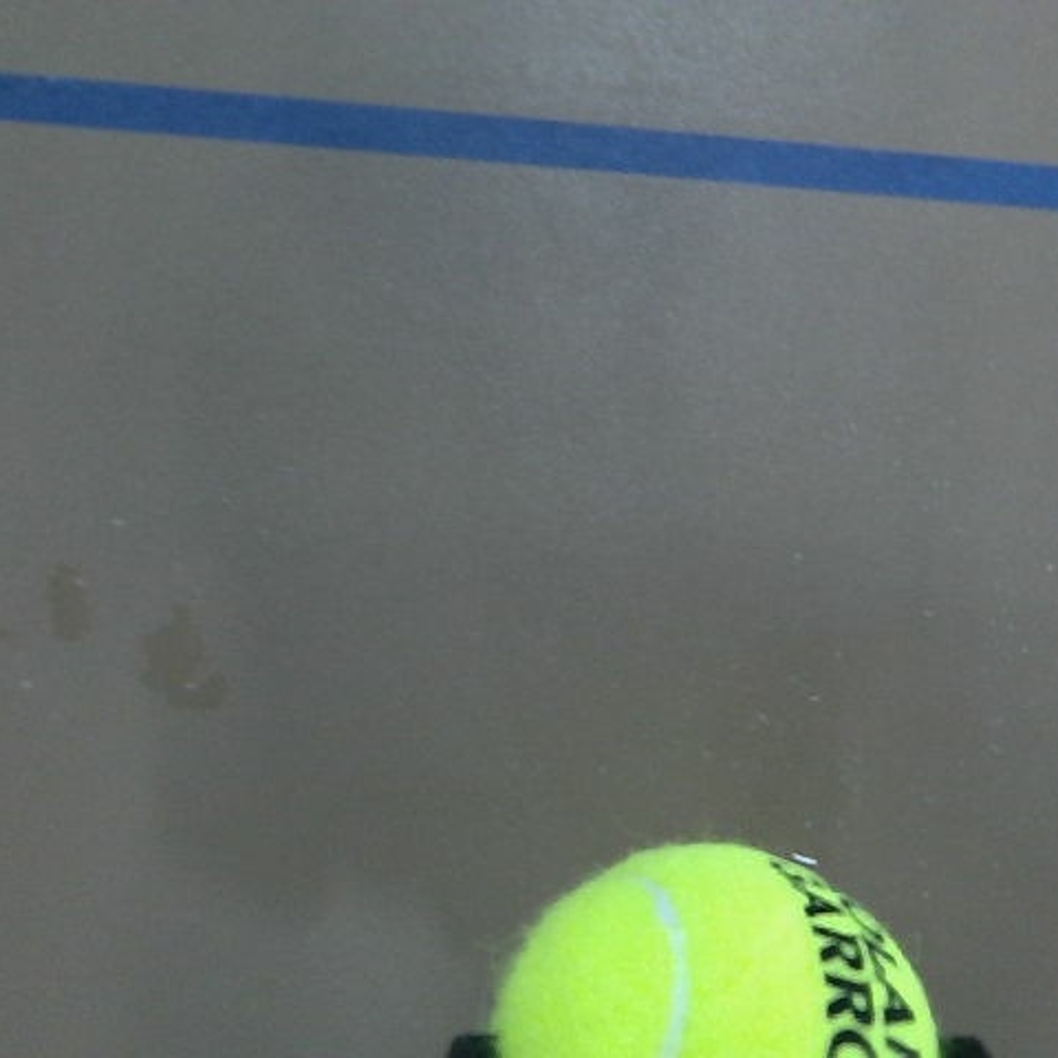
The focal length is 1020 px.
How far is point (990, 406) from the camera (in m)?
0.235
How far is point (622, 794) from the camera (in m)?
0.219
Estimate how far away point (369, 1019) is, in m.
0.210
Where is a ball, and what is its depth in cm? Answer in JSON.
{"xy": [695, 948], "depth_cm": 13.2}
